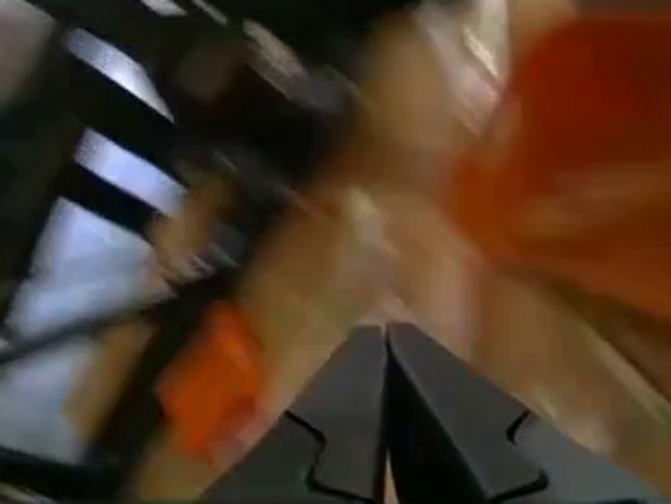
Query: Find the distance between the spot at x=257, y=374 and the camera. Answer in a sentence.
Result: The spot at x=257, y=374 is at a depth of 0.550m.
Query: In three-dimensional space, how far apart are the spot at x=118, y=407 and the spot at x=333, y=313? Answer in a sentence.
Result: distance from the spot at x=118, y=407 to the spot at x=333, y=313 is roughly 0.255m
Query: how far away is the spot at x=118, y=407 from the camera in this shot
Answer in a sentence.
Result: Looking through the camera, the spot at x=118, y=407 is about 0.654m away.
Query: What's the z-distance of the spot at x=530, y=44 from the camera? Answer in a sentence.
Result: The spot at x=530, y=44 is at a depth of 0.407m.
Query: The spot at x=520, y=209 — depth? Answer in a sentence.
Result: The spot at x=520, y=209 sits 0.430m from the camera.
